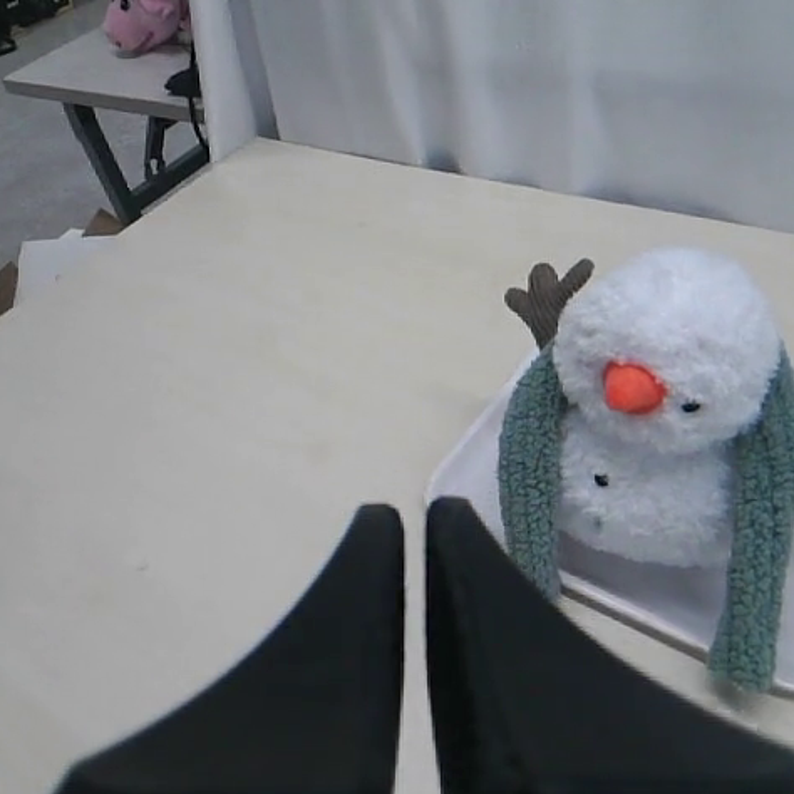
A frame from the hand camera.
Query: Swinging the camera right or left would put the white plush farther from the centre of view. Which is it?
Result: left
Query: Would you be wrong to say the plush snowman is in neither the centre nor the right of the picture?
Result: yes
